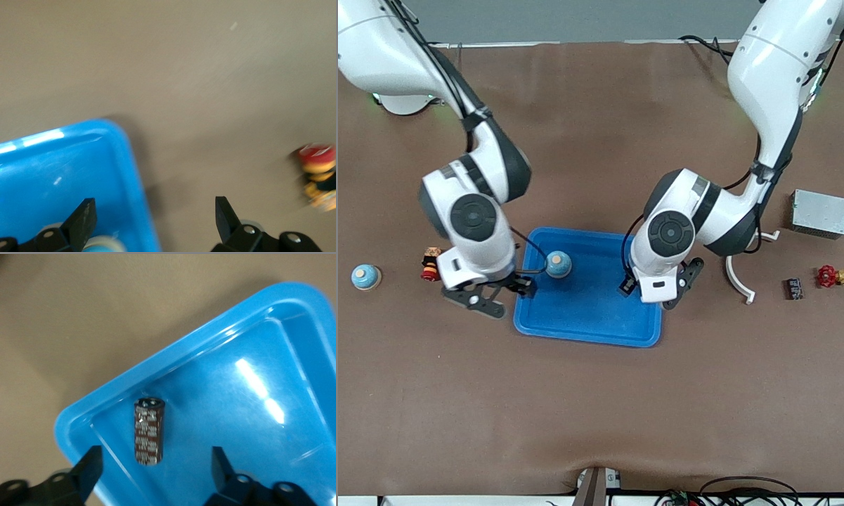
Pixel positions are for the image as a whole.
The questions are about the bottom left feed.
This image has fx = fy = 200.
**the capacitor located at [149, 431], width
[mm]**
Somewhere near 26 millimetres.

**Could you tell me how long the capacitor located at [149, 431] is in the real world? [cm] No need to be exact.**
Somewhere around 7 centimetres.

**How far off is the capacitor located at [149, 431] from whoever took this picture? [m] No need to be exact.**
The camera is 0.19 metres from the capacitor located at [149, 431].

